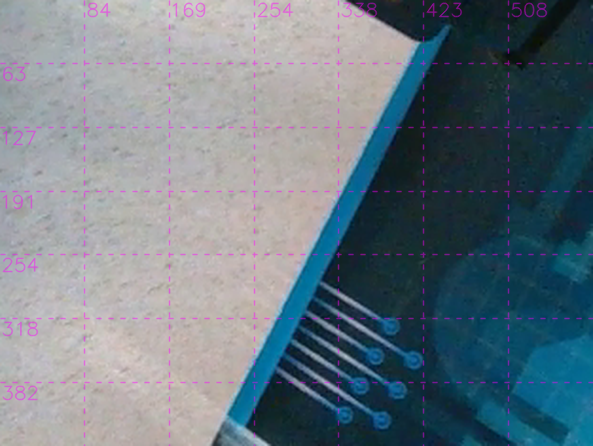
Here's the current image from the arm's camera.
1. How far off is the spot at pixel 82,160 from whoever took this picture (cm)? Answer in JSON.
{"answer_cm": 43.8}
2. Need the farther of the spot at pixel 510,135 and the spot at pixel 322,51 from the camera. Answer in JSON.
{"answer": "spot at pixel 510,135"}
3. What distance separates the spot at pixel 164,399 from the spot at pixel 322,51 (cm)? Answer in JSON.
{"answer_cm": 32.3}
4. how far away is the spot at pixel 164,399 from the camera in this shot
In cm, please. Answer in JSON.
{"answer_cm": 65.9}
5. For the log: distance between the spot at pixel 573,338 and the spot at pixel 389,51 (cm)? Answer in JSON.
{"answer_cm": 33.1}
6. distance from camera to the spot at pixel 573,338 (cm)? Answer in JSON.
{"answer_cm": 70.7}
